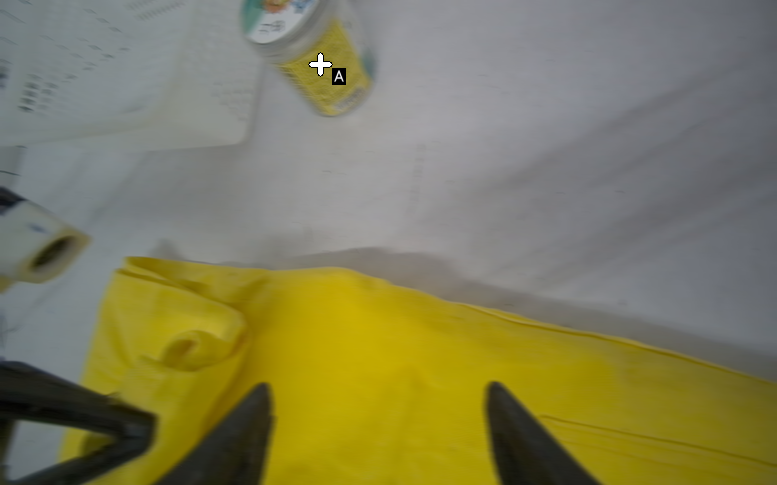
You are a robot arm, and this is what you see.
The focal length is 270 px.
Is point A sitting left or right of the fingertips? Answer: left
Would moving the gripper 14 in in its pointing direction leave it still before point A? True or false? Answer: false
